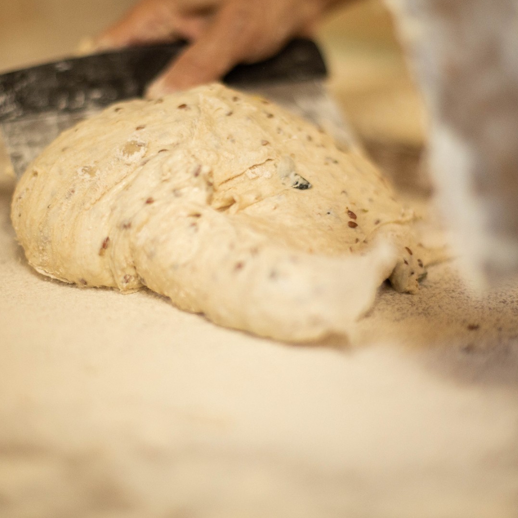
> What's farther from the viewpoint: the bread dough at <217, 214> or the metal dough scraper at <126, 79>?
metal dough scraper
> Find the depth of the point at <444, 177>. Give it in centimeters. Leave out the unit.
25.0
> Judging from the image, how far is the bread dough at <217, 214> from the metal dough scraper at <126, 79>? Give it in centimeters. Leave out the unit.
11.8
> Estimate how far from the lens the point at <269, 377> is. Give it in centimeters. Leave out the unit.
25.4
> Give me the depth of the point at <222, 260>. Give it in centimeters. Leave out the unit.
26.3
